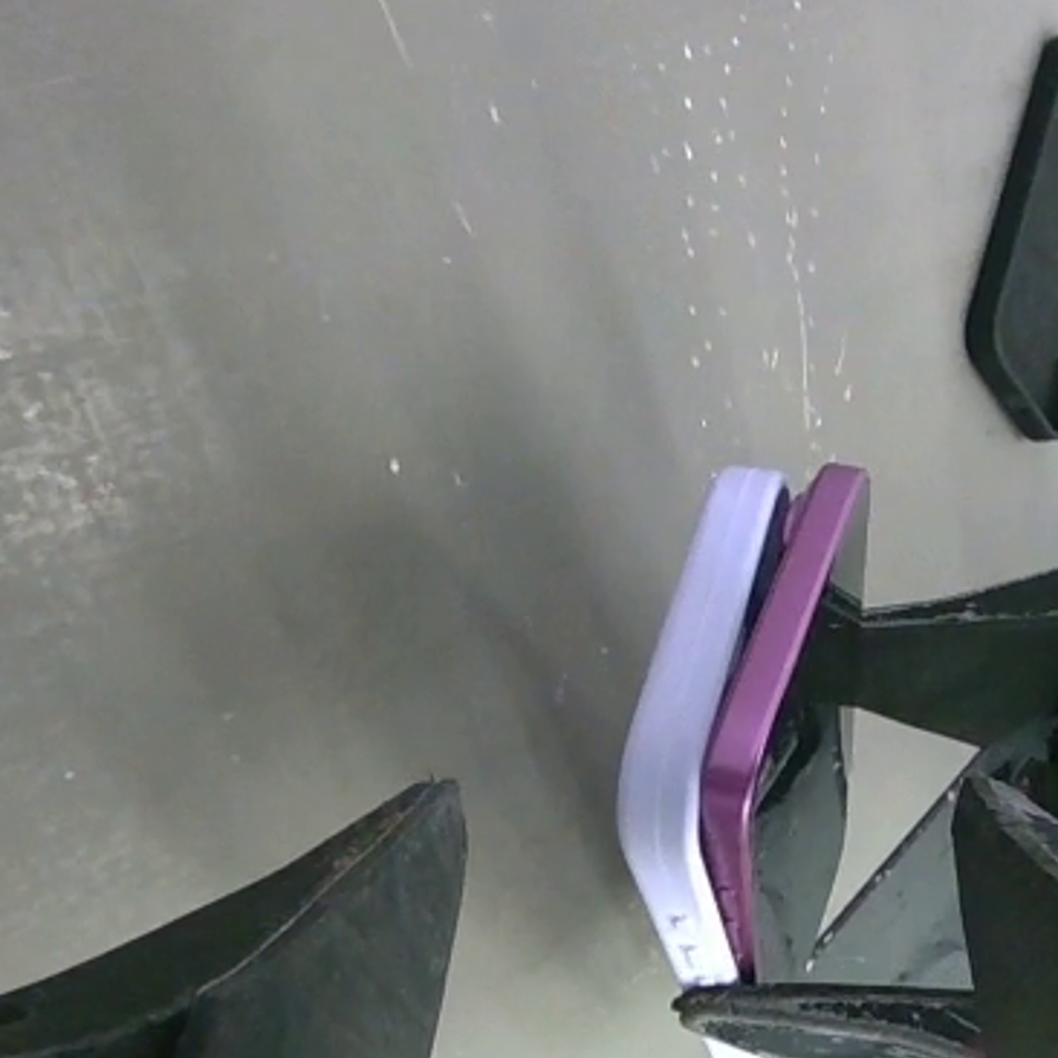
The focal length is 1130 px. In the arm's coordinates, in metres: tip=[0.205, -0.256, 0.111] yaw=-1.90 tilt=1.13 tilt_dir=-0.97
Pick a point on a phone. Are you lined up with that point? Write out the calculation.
Phone: pixel (750, 828)
Going straight down, the gripper lands at: (654, 801)
Offset right in the picture ≈ 0.016 m
Offset up in the picture ≈ -0.005 m
Picture right, in the arm's axes = (cos(yaw), sin(yaw)) = (cos(-1.90), sin(-1.90)) = (-0.323, -0.946)
Picture up, in the arm's axes = (-sin(yaw), cos(yaw)) = (0.946, -0.323)
Move = offset right × picture right + offset up × picture up = 0.016 × (-0.323, -0.946) + (-0.005) × (0.946, -0.323) = (-0.010, -0.014) m
New position = tip + move = (0.205, -0.256) + (-0.010, -0.014) = (0.195, -0.270) m
Length of the move = √((-0.010)² + (-0.014)²) = 0.017 m
Lined up (within 0.02 m)? 0.017 < 0.02, so yes
